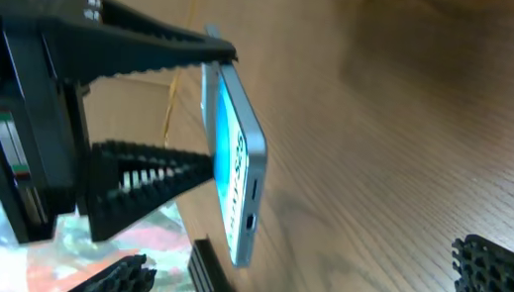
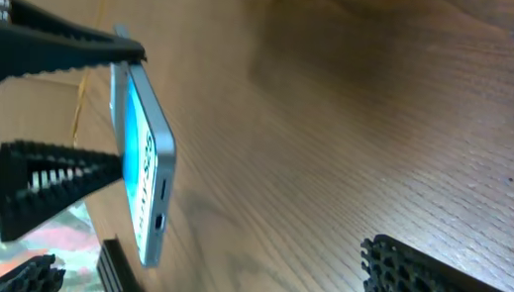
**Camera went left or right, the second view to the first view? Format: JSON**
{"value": "left"}

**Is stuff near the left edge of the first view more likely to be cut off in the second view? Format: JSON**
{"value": "yes"}

